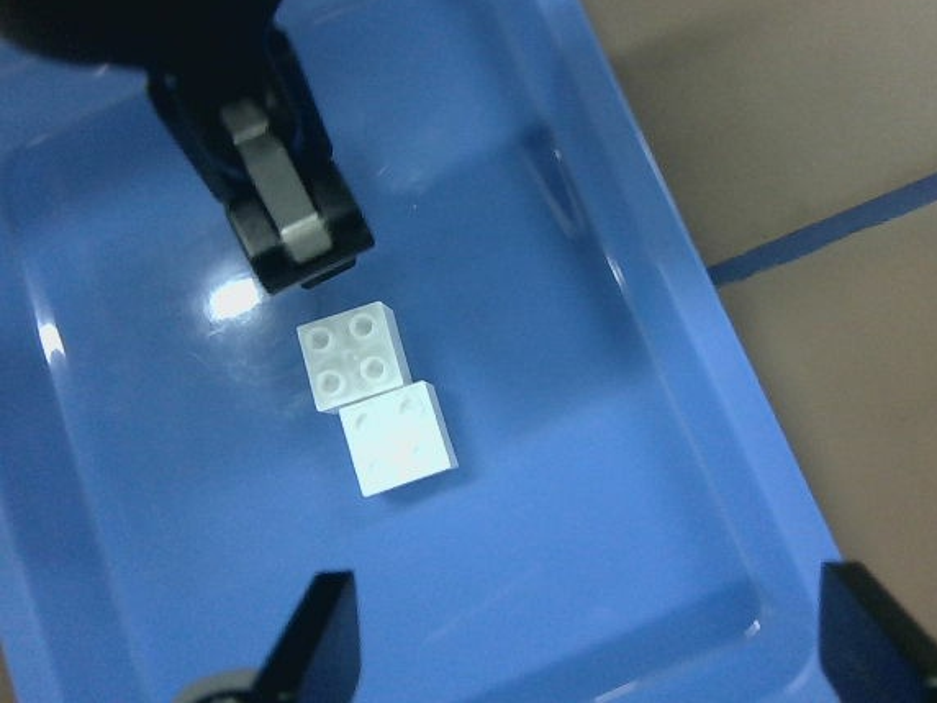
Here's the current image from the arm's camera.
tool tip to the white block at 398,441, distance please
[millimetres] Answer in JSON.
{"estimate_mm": 115}

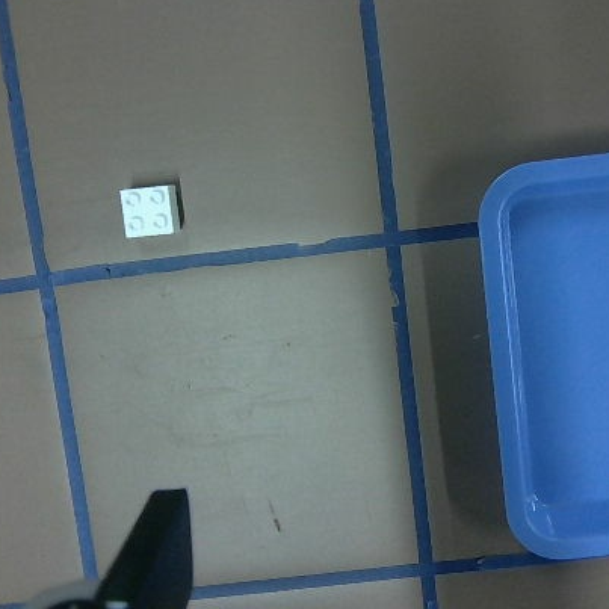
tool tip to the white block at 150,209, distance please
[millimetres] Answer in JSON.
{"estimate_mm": 341}

